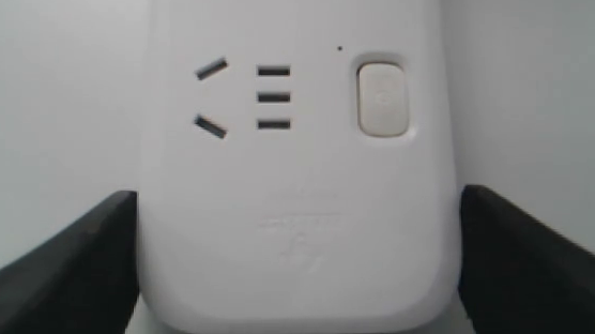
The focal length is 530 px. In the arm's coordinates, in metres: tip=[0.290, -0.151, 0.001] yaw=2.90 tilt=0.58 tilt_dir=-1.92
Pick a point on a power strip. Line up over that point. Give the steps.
Power strip: pixel (296, 197)
Where the gripper would land: (301, 248)
Gap right in the picture ≈ -0.003 m
Gap up in the picture ≈ 0.011 m
Picture right, in the arm's axes = (cos(yaw), sin(yaw)) = (cos(2.90), sin(2.90)) = (-0.971, 0.239)
Picture up, in the arm's axes = (-sin(yaw), cos(yaw)) = (-0.239, -0.971)
Move = gap right * picture right + gap up * picture up = -0.003 * (-0.971, 0.239) + 0.011 * (-0.239, -0.971) = (0.000, -0.011) m
Goal = tip + move = (0.290, -0.151) + (0.000, -0.011) = (0.290, -0.162) m
Distance to move = sqrt(0.000^2 + (-0.011)^2) = 0.011 m
Lined up to begin with (within 0.02 m)? 0.011 < 0.02, so yes
